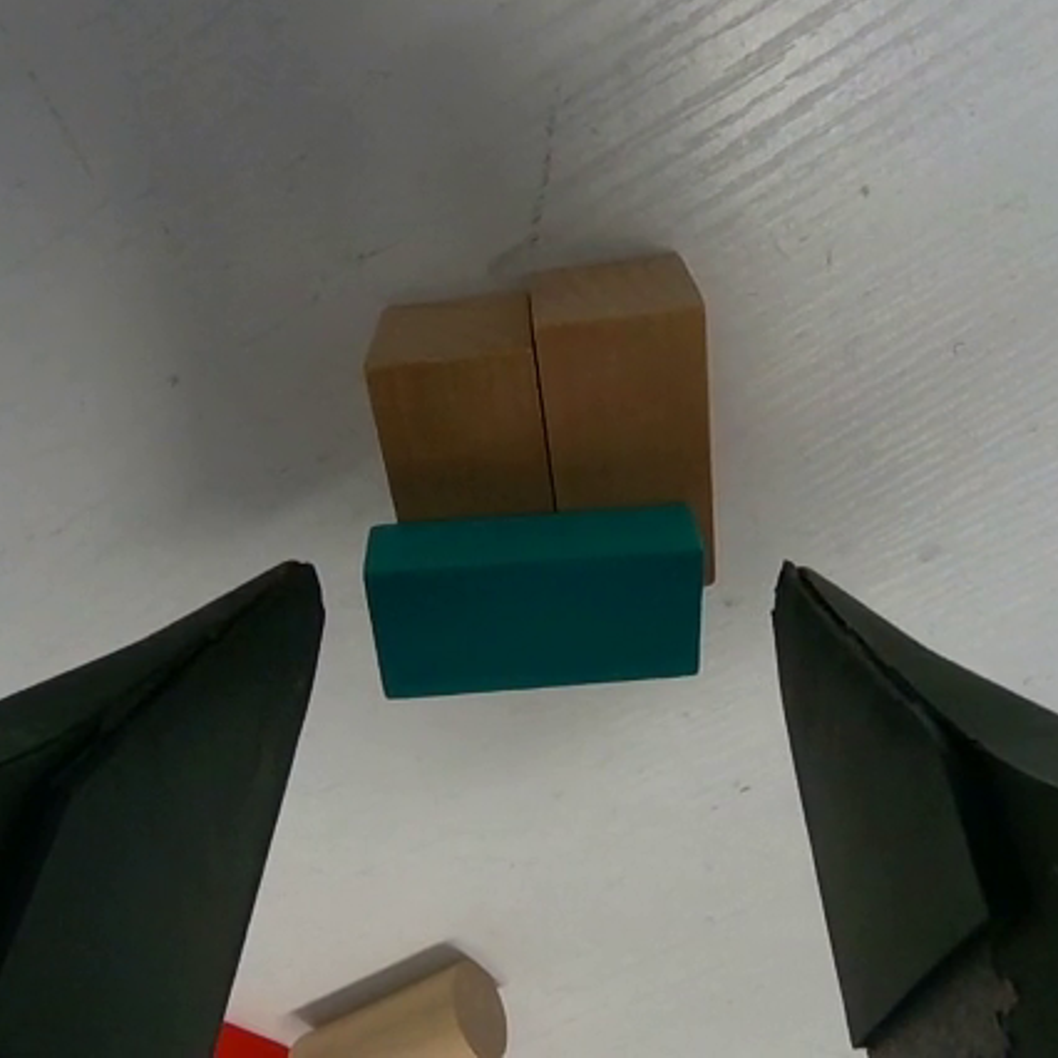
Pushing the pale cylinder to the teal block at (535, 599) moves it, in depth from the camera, closer
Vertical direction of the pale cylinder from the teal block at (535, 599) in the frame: down
